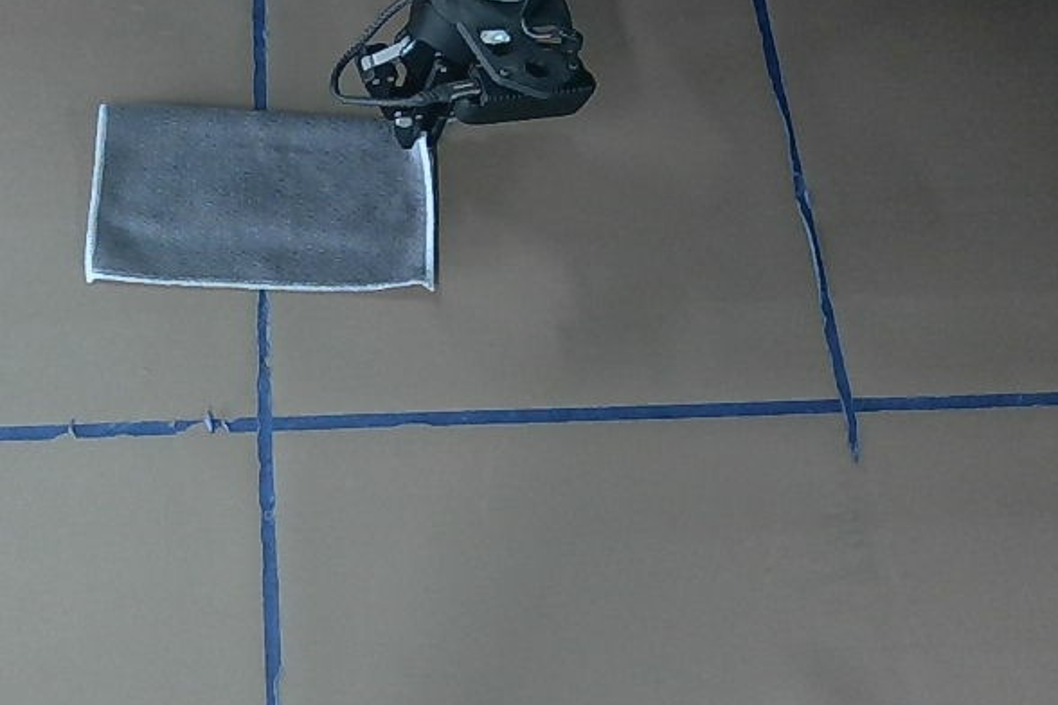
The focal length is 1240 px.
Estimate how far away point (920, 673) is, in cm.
78.3
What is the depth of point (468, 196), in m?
0.913
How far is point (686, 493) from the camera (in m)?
0.826
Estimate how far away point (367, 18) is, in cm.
96.8
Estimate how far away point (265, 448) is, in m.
0.828
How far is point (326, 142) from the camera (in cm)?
91.4
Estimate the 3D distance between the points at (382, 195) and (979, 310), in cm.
43.5
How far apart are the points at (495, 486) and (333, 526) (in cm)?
11.0
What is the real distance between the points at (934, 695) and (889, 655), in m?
0.035
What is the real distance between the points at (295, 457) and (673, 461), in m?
0.255
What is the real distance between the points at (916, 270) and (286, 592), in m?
0.511
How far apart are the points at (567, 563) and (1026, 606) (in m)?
0.300
